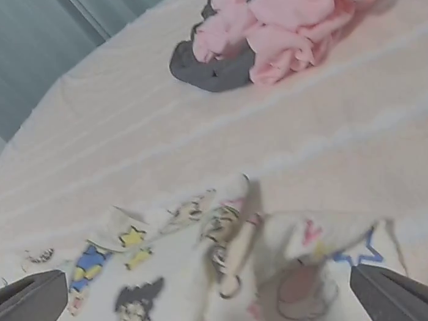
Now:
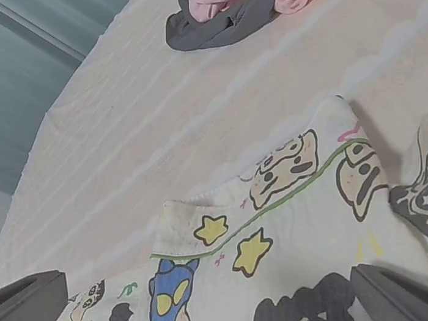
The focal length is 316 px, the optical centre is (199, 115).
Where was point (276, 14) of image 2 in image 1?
[249, 82]
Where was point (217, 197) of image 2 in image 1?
[148, 216]
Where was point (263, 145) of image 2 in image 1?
[191, 190]
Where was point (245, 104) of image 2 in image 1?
[195, 150]
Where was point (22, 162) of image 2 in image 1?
[25, 114]
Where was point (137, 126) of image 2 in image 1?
[122, 131]
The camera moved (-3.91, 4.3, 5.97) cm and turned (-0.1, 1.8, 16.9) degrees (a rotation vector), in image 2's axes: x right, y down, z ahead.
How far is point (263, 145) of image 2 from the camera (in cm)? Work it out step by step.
Same point in image 1: (191, 190)
Lens distortion: small
Corrected for the turn = (191, 190) rotated by (0.1, -1.8, -16.9) degrees = (203, 190)
Disparity in x = 203 − 263 = -60 px
Pixels from centre = 203 − 199 = 4 px
Depth = (focal length × move right − pixels from centre × move ahead) ÷ disparity = (316 × (-3.91) − 4 × 5.97) ÷ (-60) = (-1235.56 − 23.88) ÷ (-60) = -1259.44 ÷ (-60) = 21.0 cm
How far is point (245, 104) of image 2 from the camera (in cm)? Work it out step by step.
Same point in image 1: (195, 150)
Lens distortion: small
Corrected for the turn = (195, 150) rotated by (0.1, -1.8, -16.9) degrees = (195, 151)
Disparity in x = 195 − 245 = -50 px
Pixels from centre = 195 − 199 = -4 px
Depth = (focal length × move right − pixels from centre × move ahead) ÷ disparity = (316 × (-3.91) − (-4) × 5.97) ÷ (-50) = (-1235.56 − (-23.88)) ÷ (-50) = -1211.68 ÷ (-50) = 24.2 cm
